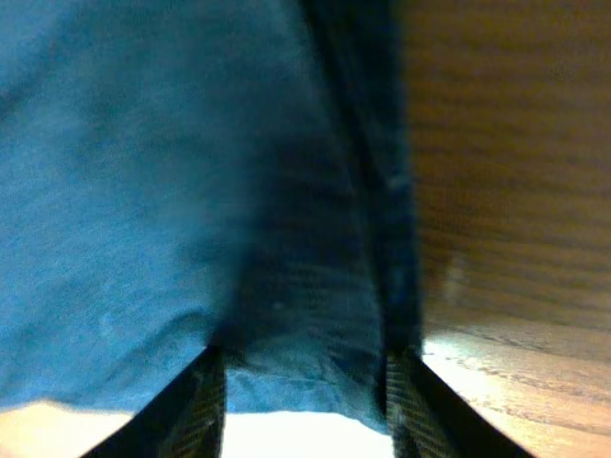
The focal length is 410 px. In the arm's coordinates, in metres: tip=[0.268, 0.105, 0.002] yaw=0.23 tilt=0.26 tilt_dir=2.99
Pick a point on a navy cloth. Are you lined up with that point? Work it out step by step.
Navy cloth: pixel (155, 183)
Where the gripper would land: (316, 340)
Error right in the image ≈ -0.042 m
Error up in the image ≈ 0.041 m
Image right, in the arm's axes = (cos(yaw), sin(yaw)) = (cos(0.23), sin(0.23)) = (0.974, 0.228)
Image up, in the arm's axes = (-sin(yaw), cos(yaw)) = (-0.228, 0.974)
Move = error right × image right + error up × image up = -0.042 × (0.974, 0.228) + 0.041 × (-0.228, 0.974) = (-0.050, 0.030) m
Target = tip + move = (0.268, 0.105) + (-0.050, 0.030) = (0.218, 0.135) m
Length of the move = √((-0.050)² + 0.030²) = 0.058 m
Lined up (within 0.02 m)? 0.058 ≥ 0.02, so no
